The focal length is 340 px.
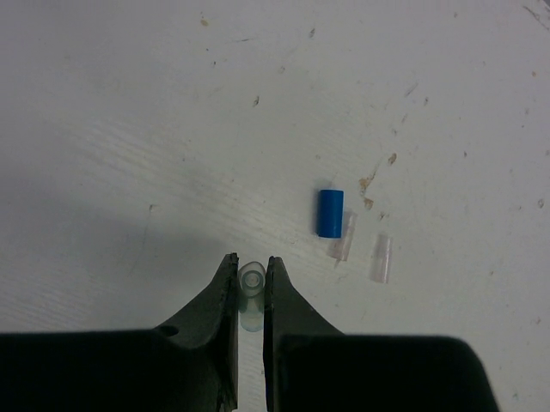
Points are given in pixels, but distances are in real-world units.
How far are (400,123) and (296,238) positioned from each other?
115mm

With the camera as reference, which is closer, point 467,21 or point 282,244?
point 282,244

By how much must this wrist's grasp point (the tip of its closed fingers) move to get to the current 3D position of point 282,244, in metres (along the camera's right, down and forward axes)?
(0.009, -0.002, 0.066)

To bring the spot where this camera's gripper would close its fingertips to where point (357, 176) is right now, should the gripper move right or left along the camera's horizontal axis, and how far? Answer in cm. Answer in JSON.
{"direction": "right", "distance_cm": 6.1}

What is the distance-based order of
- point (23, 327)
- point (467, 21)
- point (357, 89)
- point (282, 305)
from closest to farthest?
point (282, 305), point (23, 327), point (357, 89), point (467, 21)

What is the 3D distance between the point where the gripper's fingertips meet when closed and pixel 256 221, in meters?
0.063

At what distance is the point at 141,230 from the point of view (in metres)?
0.187

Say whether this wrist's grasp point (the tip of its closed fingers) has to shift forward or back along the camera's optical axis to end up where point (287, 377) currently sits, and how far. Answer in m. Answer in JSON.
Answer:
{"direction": "back", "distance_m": 0.101}

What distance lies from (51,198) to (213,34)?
0.424 feet

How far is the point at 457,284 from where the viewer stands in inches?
10.39

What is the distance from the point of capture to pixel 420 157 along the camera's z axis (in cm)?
25.1

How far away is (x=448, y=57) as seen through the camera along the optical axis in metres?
0.258

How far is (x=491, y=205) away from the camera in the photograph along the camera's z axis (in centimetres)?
27.5

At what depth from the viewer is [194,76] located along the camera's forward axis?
195mm

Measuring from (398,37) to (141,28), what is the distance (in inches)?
6.90

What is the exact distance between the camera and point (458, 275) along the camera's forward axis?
26.4cm

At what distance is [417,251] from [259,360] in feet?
0.452

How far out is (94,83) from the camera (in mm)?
178

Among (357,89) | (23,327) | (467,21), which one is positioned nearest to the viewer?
(23,327)

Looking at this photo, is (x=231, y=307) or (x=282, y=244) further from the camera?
(x=282, y=244)

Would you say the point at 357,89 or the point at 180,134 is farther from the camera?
the point at 357,89

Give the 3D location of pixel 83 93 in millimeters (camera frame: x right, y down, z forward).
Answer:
(-105, -61, 176)

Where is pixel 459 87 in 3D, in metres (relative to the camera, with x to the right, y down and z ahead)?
(0.141, -0.096, 0.262)

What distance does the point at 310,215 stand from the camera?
0.221 metres

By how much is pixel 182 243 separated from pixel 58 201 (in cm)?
6.7

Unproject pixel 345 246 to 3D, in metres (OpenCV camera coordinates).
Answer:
(0.045, 0.026, 0.230)

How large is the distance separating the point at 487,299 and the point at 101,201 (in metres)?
0.296
